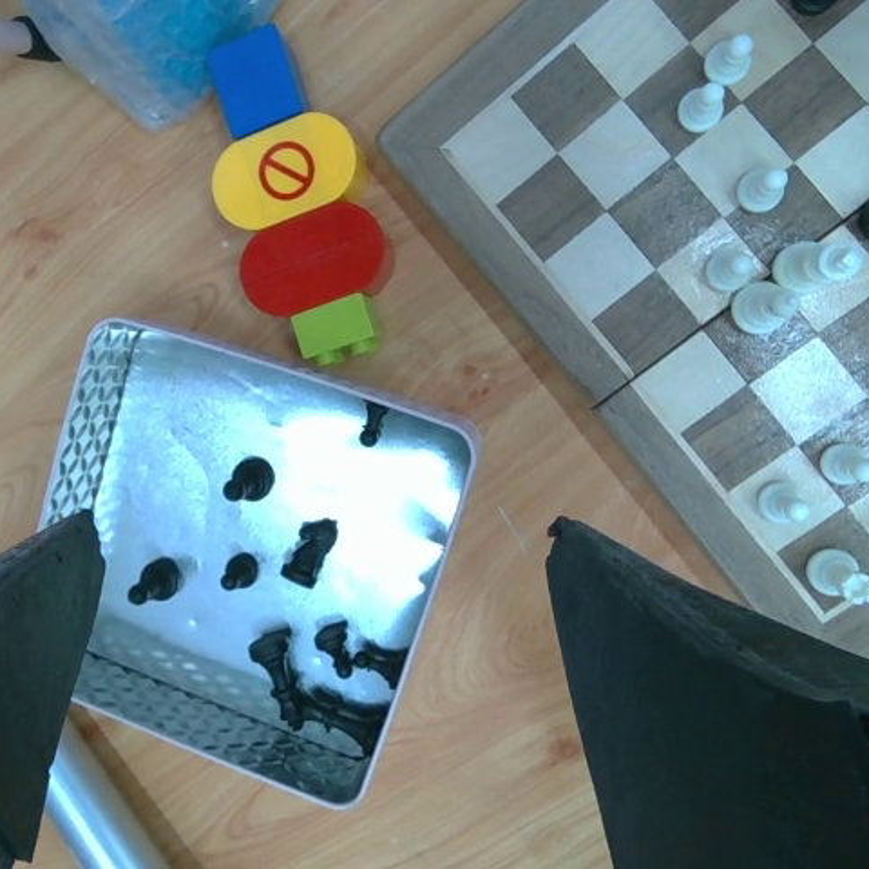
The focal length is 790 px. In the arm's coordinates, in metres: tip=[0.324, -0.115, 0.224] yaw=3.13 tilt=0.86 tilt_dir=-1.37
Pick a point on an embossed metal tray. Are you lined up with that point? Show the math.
Embossed metal tray: at (185, 406)
Going straight down, the gripper lands at: (437, 457)
Gap right in the picture ≈ -0.120 m
Gap up in the picture ≈ 0.021 m
Picture right, in the arm's axes = (cos(yaw), sin(yaw)) = (cos(3.13), sin(3.13)) = (-1.000, 0.012)
Picture up, in the arm's axes = (-sin(yaw), cos(yaw)) = (-0.012, -1.000)
Move = gap right · picture right + gap up · picture up = -0.120 · (-1.000, 0.012) + 0.021 · (-0.012, -1.000) = (0.120, -0.022) m
New position = tip + move = (0.324, -0.115) + (0.120, -0.022) = (0.444, -0.137) m
Length of the move = √(0.120² + (-0.022)²) = 0.122 m
Lined up (within 0.02 m)? 0.122 ≥ 0.02, so no
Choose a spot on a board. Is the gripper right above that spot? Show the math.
Board: at (549, 158)
Going straight down, the gripper lands at: (437, 457)
Gap right in the picture ≈ 0.045 m
Gap up in the picture ≈ 0.122 m
Picture right, in the arm's axes = (cos(yaw), sin(yaw)) = (cos(3.13), sin(3.13)) = (-1.000, 0.012)
Picture up, in the arm's axes = (-sin(yaw), cos(yaw)) = (-0.012, -1.000)
Move = gap right · picture right + gap up · picture up = 0.045 · (-1.000, 0.012) + 0.122 · (-0.012, -1.000) = (-0.046, -0.121) m
New position = tip + move = (0.324, -0.115) + (-0.046, -0.121) = (0.278, -0.236) m
Length of the move = √((-0.046)² + (-0.121)²) = 0.129 m
Lined up (within 0.02 m)? 0.129 ≥ 0.02, so no
